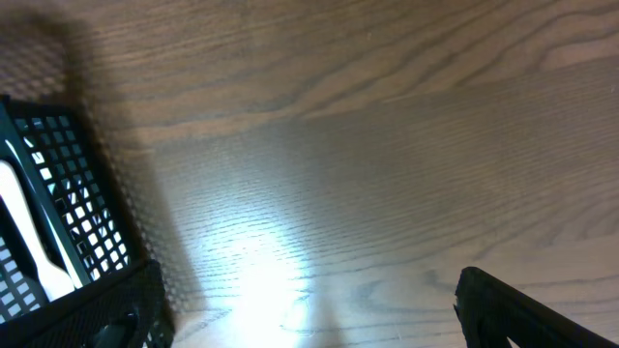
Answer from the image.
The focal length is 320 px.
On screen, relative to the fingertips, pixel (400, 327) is lower.
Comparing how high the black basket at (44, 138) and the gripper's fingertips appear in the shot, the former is higher.
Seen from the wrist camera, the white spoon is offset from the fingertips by 251 mm left.
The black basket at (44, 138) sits 250 mm from the gripper's fingertips.
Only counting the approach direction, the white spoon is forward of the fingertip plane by 162 mm.
